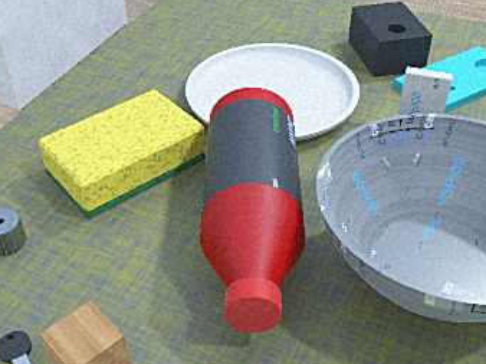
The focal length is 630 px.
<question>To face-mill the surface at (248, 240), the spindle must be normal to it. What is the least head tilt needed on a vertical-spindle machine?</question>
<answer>29 deg</answer>
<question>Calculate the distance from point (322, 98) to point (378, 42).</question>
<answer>6.9 cm</answer>
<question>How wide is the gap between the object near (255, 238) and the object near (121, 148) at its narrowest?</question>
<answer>0.3 cm</answer>
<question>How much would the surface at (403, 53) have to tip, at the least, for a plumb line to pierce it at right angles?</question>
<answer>90 deg</answer>
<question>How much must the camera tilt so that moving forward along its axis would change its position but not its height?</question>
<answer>41 deg</answer>
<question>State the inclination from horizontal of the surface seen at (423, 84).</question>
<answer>90 deg</answer>
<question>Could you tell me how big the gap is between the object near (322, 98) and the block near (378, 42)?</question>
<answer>2.5 cm</answer>
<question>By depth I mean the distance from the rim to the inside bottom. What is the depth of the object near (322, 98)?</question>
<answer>1.0 cm</answer>
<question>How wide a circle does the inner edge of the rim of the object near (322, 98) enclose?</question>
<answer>13.5 cm</answer>
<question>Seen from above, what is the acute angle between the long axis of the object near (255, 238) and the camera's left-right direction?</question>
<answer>90 deg</answer>
